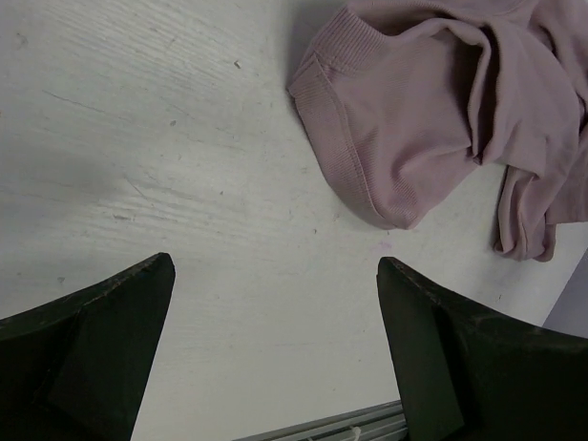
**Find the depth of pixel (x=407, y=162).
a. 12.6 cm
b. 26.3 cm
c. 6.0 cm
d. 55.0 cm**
b

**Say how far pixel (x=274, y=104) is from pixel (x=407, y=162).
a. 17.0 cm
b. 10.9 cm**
b

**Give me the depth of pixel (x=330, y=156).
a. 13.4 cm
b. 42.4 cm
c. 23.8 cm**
c

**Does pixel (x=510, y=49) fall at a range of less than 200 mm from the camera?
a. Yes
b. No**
b

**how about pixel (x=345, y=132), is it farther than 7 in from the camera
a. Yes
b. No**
a

